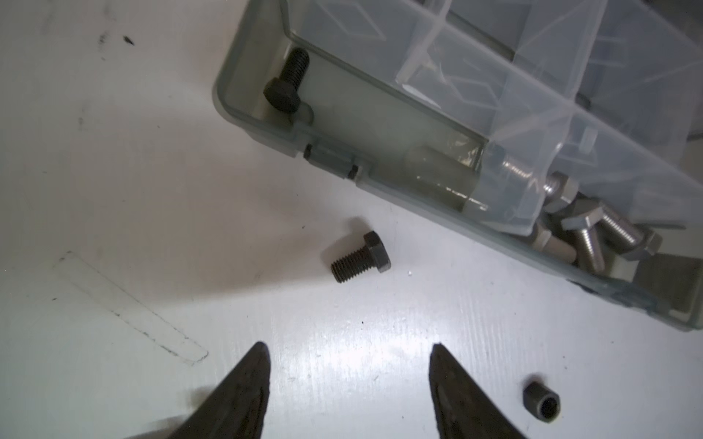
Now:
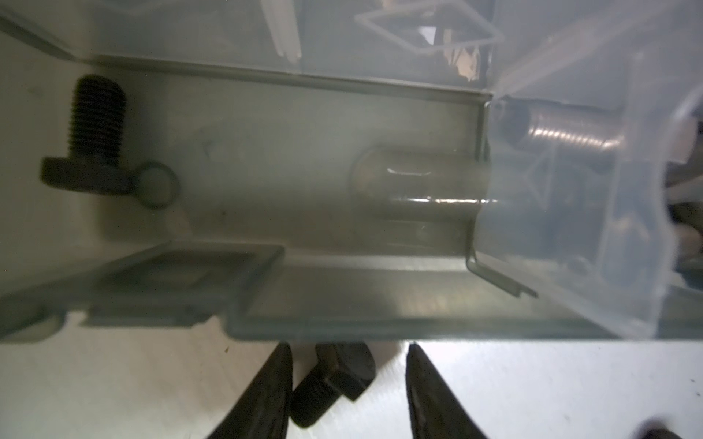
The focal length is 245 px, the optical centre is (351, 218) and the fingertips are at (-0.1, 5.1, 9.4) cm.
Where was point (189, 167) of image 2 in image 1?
[322, 112]
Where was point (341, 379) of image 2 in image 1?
[379, 251]
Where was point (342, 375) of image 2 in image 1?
[379, 250]
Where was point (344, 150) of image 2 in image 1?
[405, 139]
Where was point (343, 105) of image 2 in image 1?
[411, 115]
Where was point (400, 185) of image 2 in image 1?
[428, 170]
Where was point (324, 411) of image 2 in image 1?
[357, 273]
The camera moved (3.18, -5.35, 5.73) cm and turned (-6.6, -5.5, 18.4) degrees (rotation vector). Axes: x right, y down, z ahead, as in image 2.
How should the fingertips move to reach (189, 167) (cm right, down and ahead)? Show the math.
Same point in image 1: (322, 112)
Lens distortion: small
Corrected for the turn = (322, 112) rotated by (6.6, 5.5, -18.4) degrees = (306, 91)
Disparity in x = 306 − 189 = 117 px
Pixels from centre = 306 − 351 = -45 px
Depth = (focal length × move right − pixels from centre × move ahead) ÷ disparity = (245 × 3.18 − (-45) × 5.73) ÷ 117 = (779.1 − (-257.85)) ÷ 117 = 1036.95 ÷ 117 = 8.9 cm
Right of the camera = (x − centre x) × depth ÷ focal length = (189 − 351) × 8.9 ÷ 245 = -5.9 cm
Down from the camera = (y − centre y) × depth ÷ focal length = (167 − 218) × 8.9 ÷ 245 = -1.9 cm
Offset = (right, down, depth) − fingertips = (-5.9, -1.9, 8.9) − (-0.1, 5.1, 9.4) = (-5.8, -7.0, -0.5) cm
Between the fingers? no
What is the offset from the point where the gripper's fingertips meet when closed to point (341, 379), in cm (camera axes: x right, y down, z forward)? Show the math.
Same point in image 1: (379, 251)
Lens distortion: small
Corrected for the turn = (379, 251) rotated by (6.6, 5.5, -18.4) degrees = (407, 209)
Disparity in y = 209 − 379 = -170 px
Pixels from centre = 209 − 218 = -9 px
Depth = (focal length × move down − pixels from centre × move ahead) ÷ disparity = (245 × (-5.35) − (-9) × 5.73) ÷ (-170) = (-1310.75 − (-51.57)) ÷ (-170) = -1259.18 ÷ (-170) = 7.4 cm
Right of the camera ≈ -0.3 cm
Down from the camera ≈ 4.5 cm
Offset = (right, down, depth) − fingertips = (-0.3, 4.5, 7.4) − (-0.1, 5.1, 9.4) = (-0.2, -0.6, -2.0) cm
Between the fingers? maybe
